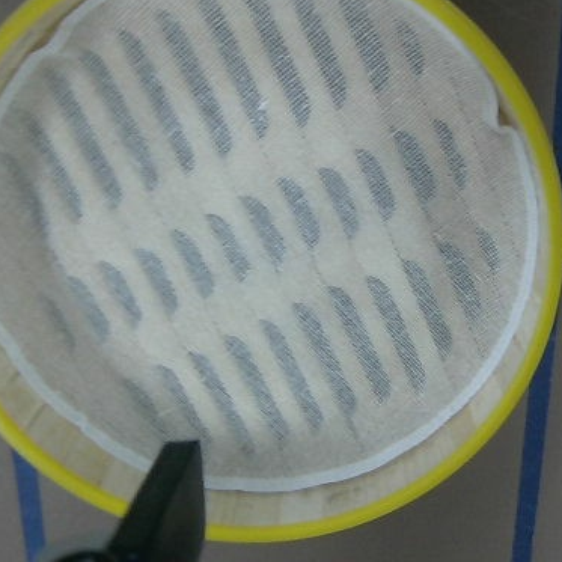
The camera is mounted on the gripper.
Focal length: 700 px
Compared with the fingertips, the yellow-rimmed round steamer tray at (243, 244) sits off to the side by 5.9 centimetres to the left.
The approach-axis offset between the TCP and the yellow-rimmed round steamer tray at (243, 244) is 12.5 centimetres.
